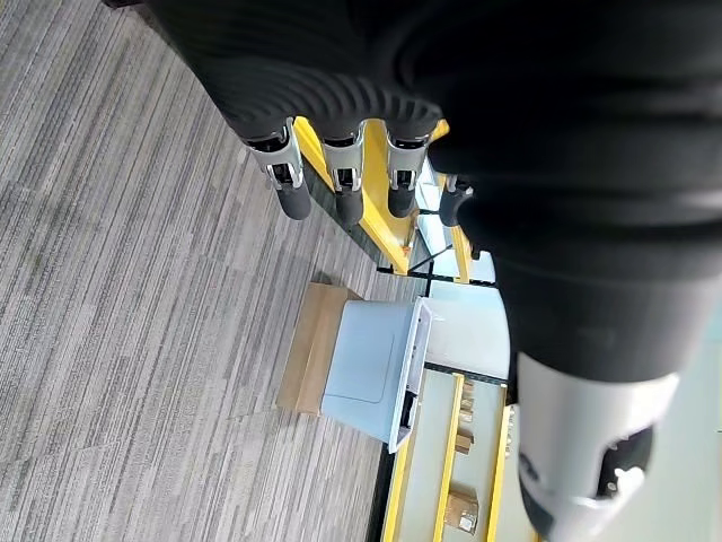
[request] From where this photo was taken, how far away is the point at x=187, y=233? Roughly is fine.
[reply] 710 mm
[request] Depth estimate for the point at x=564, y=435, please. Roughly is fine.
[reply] 71 mm
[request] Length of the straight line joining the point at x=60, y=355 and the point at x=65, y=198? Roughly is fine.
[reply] 240 mm
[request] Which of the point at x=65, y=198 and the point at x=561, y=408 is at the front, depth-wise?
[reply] the point at x=561, y=408
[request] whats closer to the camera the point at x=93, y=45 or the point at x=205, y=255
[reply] the point at x=93, y=45
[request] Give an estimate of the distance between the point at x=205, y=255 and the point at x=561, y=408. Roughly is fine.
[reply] 799 mm
